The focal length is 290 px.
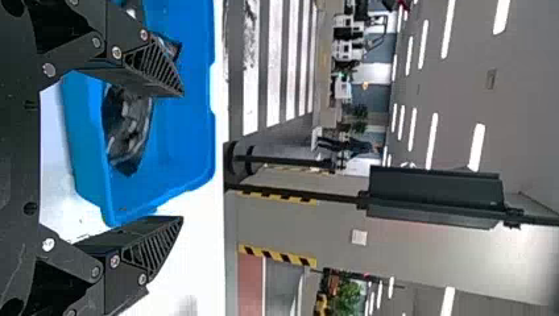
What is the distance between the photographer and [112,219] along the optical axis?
0.309 meters

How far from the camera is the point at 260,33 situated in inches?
117.66

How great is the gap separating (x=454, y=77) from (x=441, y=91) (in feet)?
2.509

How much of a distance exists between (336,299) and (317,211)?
898.6cm

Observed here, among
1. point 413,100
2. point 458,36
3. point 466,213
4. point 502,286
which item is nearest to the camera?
point 466,213

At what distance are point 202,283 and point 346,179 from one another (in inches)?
101.16

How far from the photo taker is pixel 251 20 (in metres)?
2.727

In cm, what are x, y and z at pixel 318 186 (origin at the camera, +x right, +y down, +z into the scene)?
(37.7, 28.8, 279.6)

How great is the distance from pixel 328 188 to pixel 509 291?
165.3cm

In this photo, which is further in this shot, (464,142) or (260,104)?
(464,142)

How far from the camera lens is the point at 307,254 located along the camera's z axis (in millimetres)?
2691

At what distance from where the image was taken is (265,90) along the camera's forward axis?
10.856 ft

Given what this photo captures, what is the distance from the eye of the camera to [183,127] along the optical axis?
493mm

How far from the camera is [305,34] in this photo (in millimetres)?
5156

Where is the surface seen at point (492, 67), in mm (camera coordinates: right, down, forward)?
(2841, -1196, 3775)

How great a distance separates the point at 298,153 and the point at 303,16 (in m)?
2.463

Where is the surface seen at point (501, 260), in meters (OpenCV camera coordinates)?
(1.768, 0.824, 2.250)

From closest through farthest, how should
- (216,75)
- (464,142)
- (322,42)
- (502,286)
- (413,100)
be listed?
(216,75), (502,286), (464,142), (322,42), (413,100)

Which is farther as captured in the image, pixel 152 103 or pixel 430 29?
pixel 430 29

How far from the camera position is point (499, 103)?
3492mm

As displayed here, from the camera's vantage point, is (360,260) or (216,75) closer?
(216,75)

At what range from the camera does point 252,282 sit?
3.039 meters

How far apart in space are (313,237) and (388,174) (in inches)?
46.22
